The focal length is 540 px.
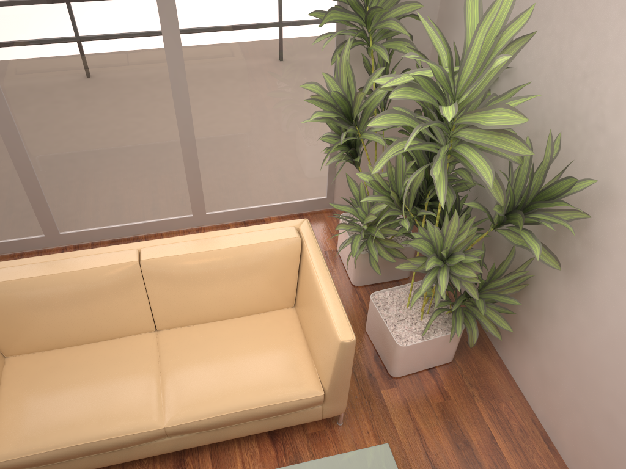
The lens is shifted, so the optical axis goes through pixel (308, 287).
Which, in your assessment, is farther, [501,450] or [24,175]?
[24,175]

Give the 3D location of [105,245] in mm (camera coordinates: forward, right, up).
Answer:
(3886, -1466, 296)

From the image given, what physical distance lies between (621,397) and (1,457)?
2.70m

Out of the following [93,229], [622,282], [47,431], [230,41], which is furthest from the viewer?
[93,229]

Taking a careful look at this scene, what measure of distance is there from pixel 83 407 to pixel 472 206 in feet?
6.38

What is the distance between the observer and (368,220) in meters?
3.01

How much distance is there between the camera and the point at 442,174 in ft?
6.60

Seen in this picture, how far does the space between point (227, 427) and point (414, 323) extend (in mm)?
1200

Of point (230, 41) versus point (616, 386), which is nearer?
point (616, 386)

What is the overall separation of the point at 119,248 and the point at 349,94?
1388 millimetres

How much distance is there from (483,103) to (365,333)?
168 centimetres

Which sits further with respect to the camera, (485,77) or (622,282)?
(622,282)

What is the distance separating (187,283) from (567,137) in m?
1.89

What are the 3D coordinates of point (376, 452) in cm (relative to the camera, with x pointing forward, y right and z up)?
(223, 28, -69)

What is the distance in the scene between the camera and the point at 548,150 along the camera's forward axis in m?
2.01

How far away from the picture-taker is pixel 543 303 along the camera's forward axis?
277 cm

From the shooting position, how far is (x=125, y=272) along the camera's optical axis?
8.51ft

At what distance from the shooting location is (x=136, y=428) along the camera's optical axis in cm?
245

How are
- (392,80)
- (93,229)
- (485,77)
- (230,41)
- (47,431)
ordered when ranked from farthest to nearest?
(93,229), (230,41), (47,431), (392,80), (485,77)

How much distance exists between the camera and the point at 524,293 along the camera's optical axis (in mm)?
2925

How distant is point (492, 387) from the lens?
313 centimetres

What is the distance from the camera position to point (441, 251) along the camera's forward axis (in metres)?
2.28

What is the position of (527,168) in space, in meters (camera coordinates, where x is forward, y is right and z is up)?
(2.22, 0.90, 0.49)
